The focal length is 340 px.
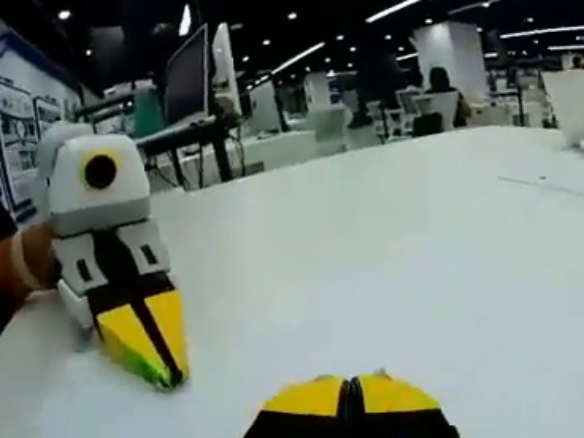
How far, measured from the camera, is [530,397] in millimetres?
82

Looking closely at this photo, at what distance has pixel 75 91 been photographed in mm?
4214

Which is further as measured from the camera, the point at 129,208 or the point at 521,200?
the point at 521,200

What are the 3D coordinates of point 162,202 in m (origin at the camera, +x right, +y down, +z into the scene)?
(-0.261, -0.034, 0.637)

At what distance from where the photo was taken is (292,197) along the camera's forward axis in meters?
0.440

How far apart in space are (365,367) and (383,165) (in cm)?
46.0

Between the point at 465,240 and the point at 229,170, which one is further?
the point at 229,170

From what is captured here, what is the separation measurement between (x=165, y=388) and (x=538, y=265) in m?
0.213

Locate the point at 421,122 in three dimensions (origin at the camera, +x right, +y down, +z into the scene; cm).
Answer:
(85.5, -66.0, 207.3)

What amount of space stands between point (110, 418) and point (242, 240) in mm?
213

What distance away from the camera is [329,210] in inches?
13.89

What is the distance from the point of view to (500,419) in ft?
0.261

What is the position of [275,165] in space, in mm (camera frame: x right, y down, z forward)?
(-110, -337, 2113)

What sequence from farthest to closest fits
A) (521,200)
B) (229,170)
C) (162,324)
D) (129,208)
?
1. (229,170)
2. (521,200)
3. (129,208)
4. (162,324)

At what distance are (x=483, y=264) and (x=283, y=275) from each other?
13.1 cm

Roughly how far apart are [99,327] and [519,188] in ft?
1.265

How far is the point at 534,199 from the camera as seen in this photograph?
0.258 meters

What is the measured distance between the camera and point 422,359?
0.396 ft

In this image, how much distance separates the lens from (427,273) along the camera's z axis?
185 mm

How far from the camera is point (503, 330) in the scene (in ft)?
0.393

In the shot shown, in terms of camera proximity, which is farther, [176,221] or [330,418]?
[176,221]

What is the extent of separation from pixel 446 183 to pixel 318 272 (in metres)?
0.236

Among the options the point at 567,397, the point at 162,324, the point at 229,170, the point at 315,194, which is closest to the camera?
the point at 567,397
